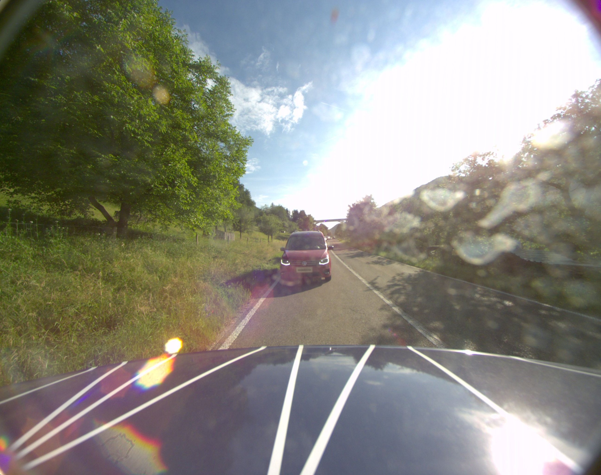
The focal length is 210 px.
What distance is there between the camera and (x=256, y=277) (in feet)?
26.2

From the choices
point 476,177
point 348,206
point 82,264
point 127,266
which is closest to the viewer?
point 82,264

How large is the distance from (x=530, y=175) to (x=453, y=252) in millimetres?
4323

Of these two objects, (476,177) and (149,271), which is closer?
(149,271)

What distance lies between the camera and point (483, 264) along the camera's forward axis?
31.4ft

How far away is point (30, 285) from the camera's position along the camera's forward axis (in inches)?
161

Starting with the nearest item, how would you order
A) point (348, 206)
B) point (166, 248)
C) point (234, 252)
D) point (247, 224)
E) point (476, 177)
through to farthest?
1. point (166, 248)
2. point (476, 177)
3. point (234, 252)
4. point (247, 224)
5. point (348, 206)

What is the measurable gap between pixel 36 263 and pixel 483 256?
592 inches

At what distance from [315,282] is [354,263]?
211 inches

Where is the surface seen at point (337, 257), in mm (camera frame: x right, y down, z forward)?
(2711, 1344, 16231)

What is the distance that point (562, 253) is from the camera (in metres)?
8.43

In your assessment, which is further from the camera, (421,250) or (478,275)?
(421,250)

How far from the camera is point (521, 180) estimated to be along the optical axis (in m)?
9.28

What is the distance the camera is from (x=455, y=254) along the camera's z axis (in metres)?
10.1

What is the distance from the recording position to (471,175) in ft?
31.8

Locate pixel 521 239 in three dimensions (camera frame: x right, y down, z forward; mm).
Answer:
(10252, -2, 9848)

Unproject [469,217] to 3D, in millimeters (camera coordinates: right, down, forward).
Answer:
(7912, -1068, 9936)

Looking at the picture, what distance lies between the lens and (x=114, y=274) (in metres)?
5.09

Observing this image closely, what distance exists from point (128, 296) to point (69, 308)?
137 cm

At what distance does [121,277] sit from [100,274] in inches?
17.9

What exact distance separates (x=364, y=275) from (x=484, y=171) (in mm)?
7625

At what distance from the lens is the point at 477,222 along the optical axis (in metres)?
9.23

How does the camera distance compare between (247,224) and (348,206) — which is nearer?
(247,224)
